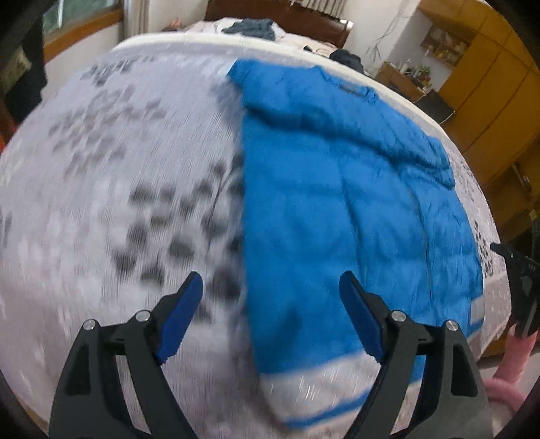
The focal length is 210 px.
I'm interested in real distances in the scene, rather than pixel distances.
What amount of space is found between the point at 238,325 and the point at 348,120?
259 mm

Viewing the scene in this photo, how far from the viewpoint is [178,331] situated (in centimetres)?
7.5

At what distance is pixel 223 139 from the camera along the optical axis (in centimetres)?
21.2

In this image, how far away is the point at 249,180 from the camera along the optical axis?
176 mm

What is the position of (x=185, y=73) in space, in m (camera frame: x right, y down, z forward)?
(-0.152, -0.262, 0.272)

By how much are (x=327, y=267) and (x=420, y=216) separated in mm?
176

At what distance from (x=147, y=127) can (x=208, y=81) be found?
14.7cm

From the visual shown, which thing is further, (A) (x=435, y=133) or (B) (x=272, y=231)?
(A) (x=435, y=133)

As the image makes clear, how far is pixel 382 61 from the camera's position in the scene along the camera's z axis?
2012 millimetres

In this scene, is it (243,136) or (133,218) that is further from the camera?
(243,136)

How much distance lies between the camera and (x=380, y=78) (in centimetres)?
213.6

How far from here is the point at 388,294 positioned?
0.159 m

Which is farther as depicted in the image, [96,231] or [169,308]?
[96,231]

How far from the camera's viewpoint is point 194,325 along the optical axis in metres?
0.127

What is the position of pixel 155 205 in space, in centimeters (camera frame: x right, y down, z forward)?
(-9.9, -1.4, 15.7)

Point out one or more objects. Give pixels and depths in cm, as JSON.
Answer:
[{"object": "grey patterned bedspread", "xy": [111, 189], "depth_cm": 15.0}, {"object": "blue puffer jacket", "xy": [340, 202], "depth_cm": 18.6}]

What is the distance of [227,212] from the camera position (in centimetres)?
17.4

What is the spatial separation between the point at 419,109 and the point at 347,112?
32.38 inches
